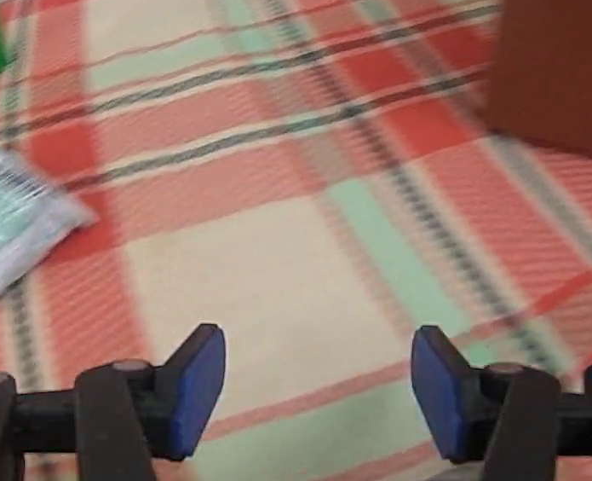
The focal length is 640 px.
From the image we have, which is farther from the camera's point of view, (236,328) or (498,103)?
(498,103)

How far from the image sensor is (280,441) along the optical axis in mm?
173

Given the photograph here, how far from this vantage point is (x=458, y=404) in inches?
4.00

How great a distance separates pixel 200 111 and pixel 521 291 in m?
0.16

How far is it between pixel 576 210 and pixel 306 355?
11.9cm

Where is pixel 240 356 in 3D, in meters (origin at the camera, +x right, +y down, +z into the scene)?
(-0.017, 0.036, 0.193)

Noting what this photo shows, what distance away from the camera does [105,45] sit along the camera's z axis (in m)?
0.32

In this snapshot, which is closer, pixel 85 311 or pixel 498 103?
pixel 85 311

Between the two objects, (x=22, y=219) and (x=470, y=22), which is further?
(x=470, y=22)

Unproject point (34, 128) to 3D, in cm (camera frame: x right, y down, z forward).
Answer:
(-12.1, -5.0, 27.4)

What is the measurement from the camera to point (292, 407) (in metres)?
0.18

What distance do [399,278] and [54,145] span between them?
0.16m

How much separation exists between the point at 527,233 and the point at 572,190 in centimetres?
3.3

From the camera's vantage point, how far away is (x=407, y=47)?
0.31 m

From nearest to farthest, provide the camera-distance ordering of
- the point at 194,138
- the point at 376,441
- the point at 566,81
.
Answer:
the point at 376,441, the point at 566,81, the point at 194,138

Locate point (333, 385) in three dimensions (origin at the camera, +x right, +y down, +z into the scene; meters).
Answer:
(0.011, 0.043, 0.184)

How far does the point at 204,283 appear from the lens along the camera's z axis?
0.698 feet

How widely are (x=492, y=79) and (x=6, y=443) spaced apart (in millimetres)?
216

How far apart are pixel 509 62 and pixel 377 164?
66 mm

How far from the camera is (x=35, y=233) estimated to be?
20.7 cm

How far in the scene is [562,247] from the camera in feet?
0.70

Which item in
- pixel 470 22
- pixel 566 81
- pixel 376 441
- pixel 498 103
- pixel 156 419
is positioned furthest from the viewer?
pixel 470 22

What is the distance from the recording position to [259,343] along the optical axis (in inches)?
7.71
